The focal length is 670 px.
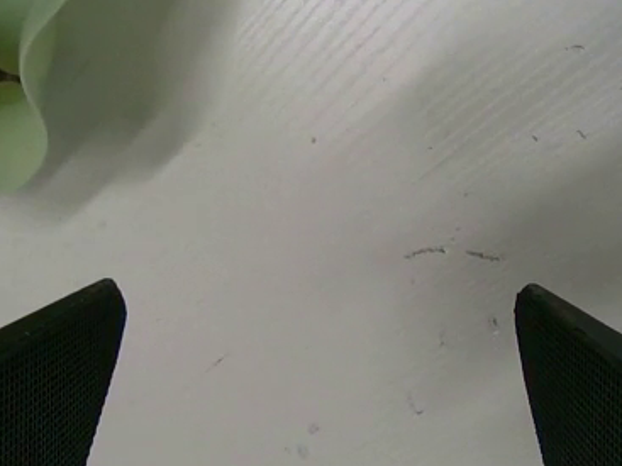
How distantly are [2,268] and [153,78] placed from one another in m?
0.141

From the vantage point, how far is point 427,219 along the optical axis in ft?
0.781

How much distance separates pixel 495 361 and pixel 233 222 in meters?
0.117

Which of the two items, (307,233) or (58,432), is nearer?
(58,432)

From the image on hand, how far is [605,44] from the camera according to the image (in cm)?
19.5

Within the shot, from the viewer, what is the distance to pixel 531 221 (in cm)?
22.3

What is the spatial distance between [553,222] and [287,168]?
9.9cm

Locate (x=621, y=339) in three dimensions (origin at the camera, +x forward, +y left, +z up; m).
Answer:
(0.107, -0.051, -0.018)

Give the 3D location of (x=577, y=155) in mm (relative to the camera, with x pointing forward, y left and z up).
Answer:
(210, -86, 25)

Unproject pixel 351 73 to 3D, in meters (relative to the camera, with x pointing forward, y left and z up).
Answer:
(0.231, -0.014, 0.056)

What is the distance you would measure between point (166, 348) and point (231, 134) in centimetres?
11.2

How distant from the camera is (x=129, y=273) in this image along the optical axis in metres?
0.305

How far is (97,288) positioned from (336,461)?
0.608 ft

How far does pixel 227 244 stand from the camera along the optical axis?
278mm

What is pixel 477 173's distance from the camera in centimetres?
22.5

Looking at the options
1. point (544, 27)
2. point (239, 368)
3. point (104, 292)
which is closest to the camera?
point (104, 292)

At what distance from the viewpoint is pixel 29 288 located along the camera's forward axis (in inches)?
13.19

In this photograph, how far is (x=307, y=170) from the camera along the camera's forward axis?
25.1 centimetres

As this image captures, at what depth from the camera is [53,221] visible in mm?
313

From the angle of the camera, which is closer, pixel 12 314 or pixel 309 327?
pixel 309 327

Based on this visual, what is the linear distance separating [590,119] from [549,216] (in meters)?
0.035

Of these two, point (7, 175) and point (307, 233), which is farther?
point (307, 233)

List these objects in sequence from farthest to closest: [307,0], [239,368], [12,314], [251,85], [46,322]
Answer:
[12,314]
[239,368]
[251,85]
[307,0]
[46,322]
